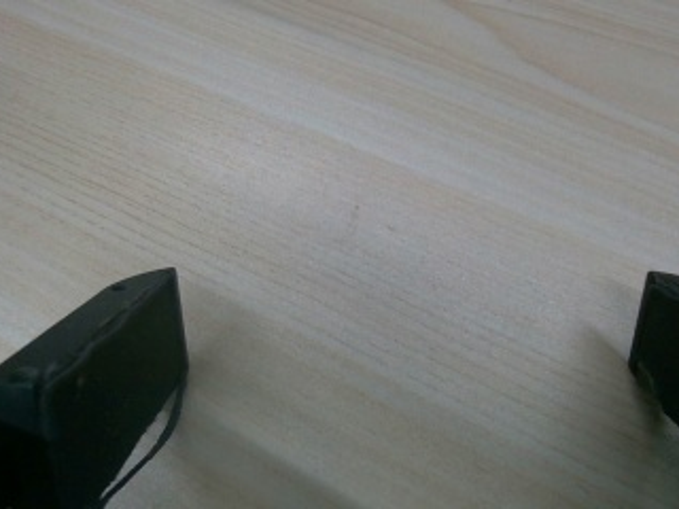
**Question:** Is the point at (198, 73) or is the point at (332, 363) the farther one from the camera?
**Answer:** the point at (198, 73)

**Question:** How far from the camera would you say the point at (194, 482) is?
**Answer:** approx. 0.089 m

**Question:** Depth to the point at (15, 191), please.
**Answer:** approx. 0.122 m

